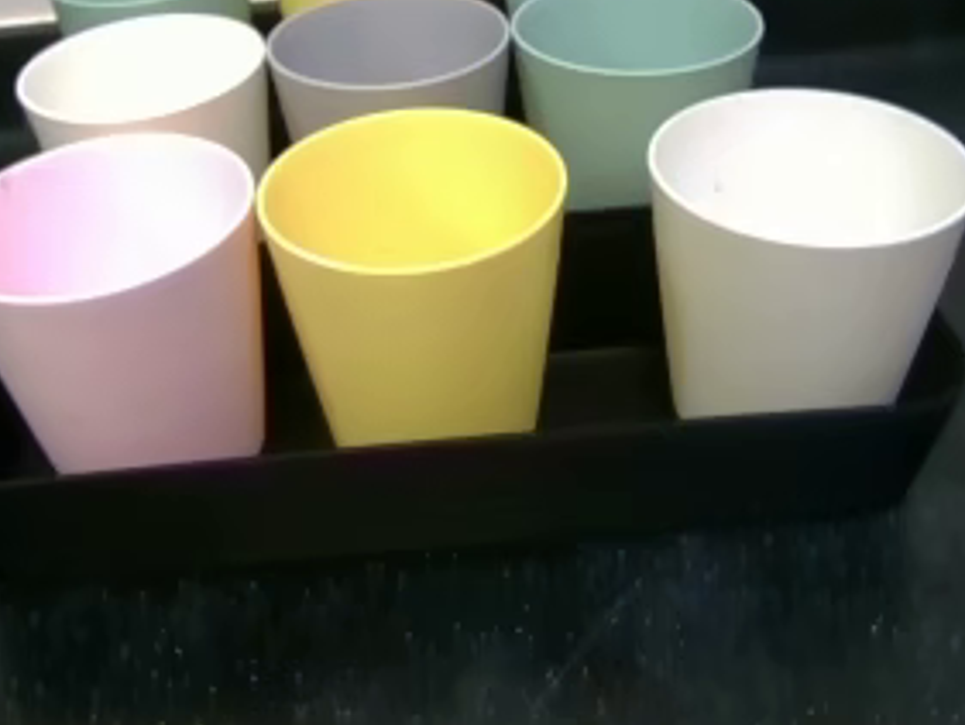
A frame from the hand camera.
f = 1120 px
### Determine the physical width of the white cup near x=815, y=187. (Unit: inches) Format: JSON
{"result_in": 2.9}

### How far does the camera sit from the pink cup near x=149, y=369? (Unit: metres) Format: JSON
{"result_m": 0.272}

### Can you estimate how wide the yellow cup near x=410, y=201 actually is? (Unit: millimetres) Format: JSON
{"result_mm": 68}

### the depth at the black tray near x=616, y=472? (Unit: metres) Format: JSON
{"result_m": 0.289}

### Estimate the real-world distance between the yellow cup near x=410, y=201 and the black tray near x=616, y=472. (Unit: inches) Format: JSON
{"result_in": 3.9}

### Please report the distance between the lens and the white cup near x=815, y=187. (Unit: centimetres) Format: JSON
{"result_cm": 33.1}

